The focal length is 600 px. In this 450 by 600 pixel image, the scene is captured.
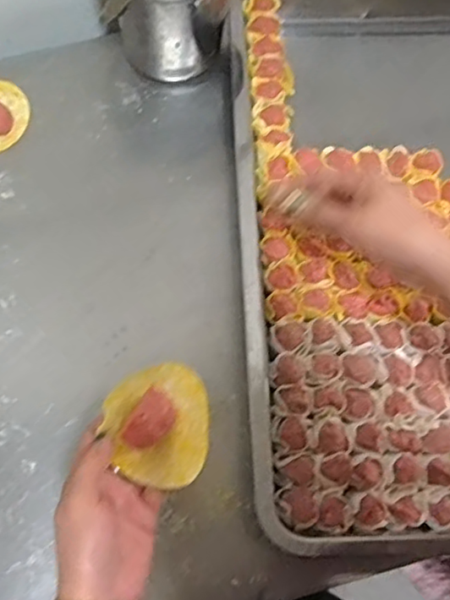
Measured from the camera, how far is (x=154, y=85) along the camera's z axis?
2.150ft

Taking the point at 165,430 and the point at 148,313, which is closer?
the point at 165,430

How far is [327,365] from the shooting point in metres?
0.524

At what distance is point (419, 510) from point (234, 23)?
503 mm

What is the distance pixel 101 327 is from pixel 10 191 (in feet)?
0.568

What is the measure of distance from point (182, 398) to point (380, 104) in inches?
19.66

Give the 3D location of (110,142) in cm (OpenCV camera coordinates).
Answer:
(-11.8, -16.0, 61.6)

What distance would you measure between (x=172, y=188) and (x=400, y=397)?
29.4 cm

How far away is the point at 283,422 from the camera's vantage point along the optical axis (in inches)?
19.93

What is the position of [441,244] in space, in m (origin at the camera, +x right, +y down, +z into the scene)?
(0.139, -0.035, 0.409)

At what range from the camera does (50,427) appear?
51.1 cm

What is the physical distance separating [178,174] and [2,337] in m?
0.238

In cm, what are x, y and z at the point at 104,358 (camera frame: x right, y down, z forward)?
(-11.1, 5.4, 53.8)

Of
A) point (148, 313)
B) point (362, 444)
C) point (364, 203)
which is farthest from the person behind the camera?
point (148, 313)

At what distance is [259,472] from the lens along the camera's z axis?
18.52 inches

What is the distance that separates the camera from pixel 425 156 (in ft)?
1.979

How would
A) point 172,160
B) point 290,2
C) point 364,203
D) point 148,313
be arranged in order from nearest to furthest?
point 364,203
point 148,313
point 172,160
point 290,2

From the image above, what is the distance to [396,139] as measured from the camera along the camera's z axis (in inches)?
30.10

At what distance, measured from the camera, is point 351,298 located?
21.72 inches

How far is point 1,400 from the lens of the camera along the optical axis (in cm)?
51.5

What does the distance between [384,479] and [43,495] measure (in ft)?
0.942

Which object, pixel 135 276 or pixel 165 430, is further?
pixel 135 276

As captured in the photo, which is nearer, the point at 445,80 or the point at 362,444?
the point at 362,444
